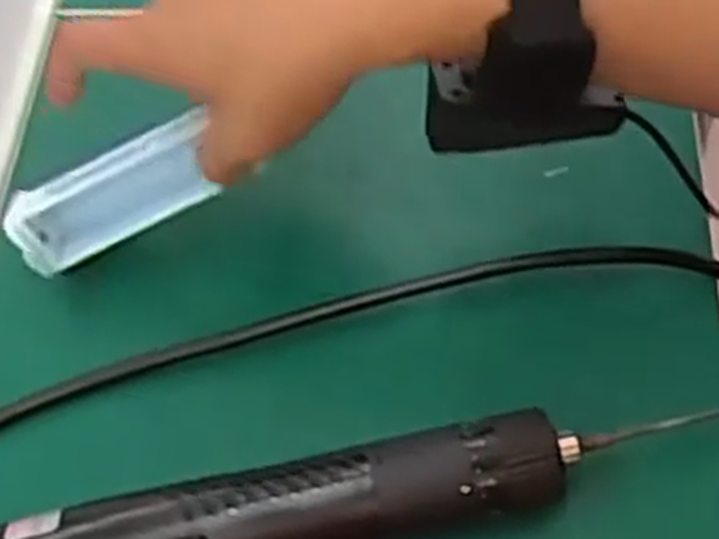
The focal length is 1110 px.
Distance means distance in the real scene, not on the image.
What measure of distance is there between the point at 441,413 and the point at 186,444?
0.097 metres

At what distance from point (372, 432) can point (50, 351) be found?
137 millimetres

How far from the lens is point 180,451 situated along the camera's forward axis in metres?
0.420

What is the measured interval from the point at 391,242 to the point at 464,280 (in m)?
0.078

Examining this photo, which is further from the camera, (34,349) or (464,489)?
(34,349)

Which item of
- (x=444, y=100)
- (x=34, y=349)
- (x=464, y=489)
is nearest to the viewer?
(x=464, y=489)

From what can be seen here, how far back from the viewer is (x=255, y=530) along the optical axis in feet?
1.153

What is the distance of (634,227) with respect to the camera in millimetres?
490

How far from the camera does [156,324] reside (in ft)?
1.586

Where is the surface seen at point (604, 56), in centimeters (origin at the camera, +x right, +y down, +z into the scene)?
(7.9, -6.8, 35.3)

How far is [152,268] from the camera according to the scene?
479 millimetres

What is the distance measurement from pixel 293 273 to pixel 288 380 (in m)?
0.080

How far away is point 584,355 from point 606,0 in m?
0.144

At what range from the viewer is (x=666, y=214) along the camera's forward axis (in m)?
0.485

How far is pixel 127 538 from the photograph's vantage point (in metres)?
0.350

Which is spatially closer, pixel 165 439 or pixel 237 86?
pixel 237 86

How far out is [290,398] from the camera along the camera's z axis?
0.426 m

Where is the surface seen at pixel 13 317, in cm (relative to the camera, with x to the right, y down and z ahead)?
(-13.7, 2.0, 45.7)

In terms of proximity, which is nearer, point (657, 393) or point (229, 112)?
point (229, 112)

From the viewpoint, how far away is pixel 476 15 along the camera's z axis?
0.342 meters

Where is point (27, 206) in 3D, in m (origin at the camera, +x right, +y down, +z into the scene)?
(-0.127, -0.024, 0.442)

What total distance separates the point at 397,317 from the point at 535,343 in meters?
0.055

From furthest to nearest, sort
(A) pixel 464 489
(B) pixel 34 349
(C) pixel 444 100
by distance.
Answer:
(B) pixel 34 349, (C) pixel 444 100, (A) pixel 464 489
